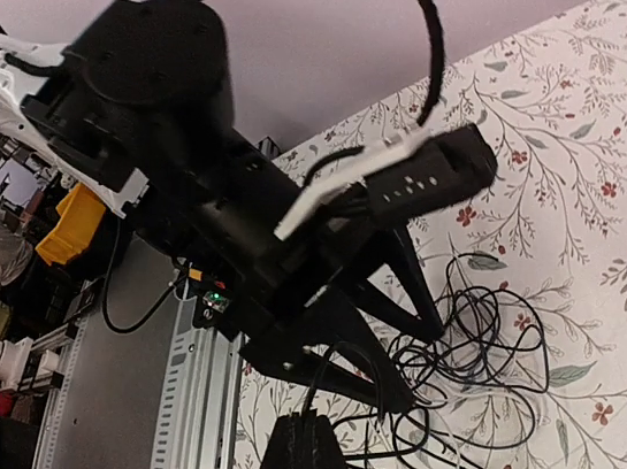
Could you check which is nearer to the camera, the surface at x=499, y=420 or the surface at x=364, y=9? surface at x=499, y=420
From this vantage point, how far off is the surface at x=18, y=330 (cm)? 215.6
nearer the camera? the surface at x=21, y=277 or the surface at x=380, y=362 surface at x=380, y=362
